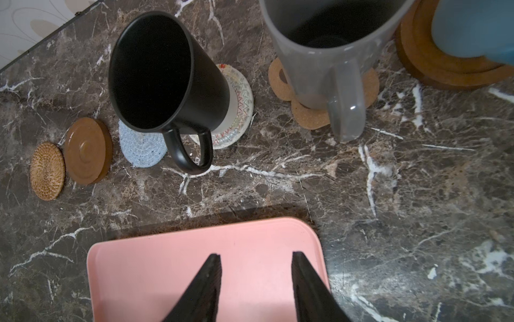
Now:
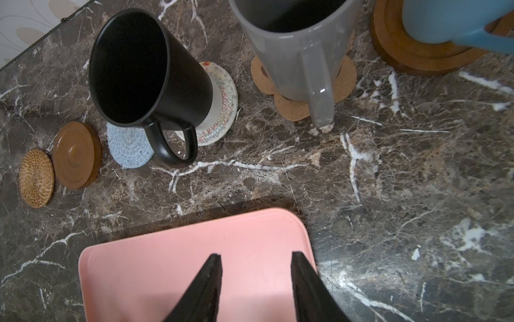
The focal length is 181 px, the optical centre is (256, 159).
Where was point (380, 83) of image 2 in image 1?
[403, 95]
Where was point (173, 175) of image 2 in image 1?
[184, 176]
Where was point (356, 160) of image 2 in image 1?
[374, 173]
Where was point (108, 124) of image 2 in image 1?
[120, 122]
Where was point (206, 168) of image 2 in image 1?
[217, 172]
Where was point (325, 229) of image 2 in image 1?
[338, 241]
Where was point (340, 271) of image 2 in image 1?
[352, 285]
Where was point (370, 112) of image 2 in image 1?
[391, 125]
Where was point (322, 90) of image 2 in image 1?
[352, 107]
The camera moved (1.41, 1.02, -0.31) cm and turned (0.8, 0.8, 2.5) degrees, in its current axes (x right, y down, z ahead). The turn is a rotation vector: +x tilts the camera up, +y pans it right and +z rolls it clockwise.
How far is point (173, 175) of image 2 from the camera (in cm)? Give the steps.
Match in image 1: (184, 176)
Lens distortion: small
With the camera's turn undone = (184, 176) rotated by (-0.8, -0.8, -2.5) degrees = (182, 182)
Disparity in x = 182 - 173 = 9 px, too small to triangulate
Depth by eye: about 26.3 cm
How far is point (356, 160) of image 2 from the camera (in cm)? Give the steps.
Match in image 1: (374, 173)
Lens distortion: small
With the camera's turn undone = (374, 173) rotated by (-0.8, -0.8, -2.5) degrees = (371, 170)
Disparity in x = 371 - 356 = 15 px
Pixels from centre = 371 - 256 = 115 px
Depth = (focal length * move right - pixels from centre * move ahead) / disparity = (181 * 1.41 - 115 * (-0.31)) / 15 = (255.21 - (-35.65)) / 15 = 290.86 / 15 = 19.4 cm
